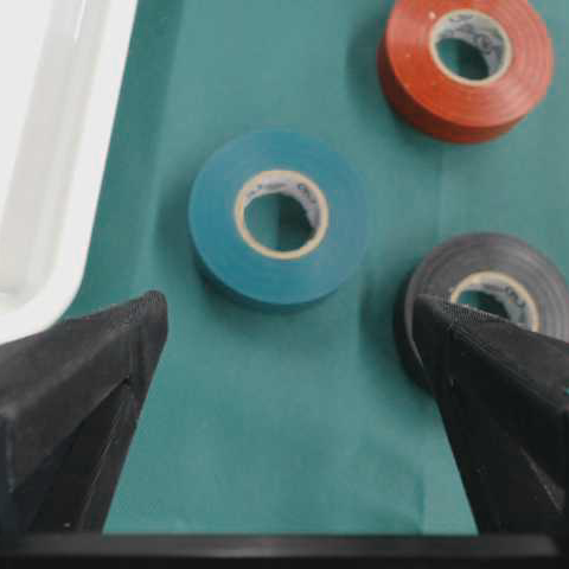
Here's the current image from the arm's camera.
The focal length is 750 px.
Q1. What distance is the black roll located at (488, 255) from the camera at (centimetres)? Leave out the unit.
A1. 29.8

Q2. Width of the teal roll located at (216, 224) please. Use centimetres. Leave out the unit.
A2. 7.0

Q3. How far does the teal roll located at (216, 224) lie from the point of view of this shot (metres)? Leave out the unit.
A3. 0.289

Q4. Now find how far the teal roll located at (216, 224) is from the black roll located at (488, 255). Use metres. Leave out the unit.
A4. 0.108

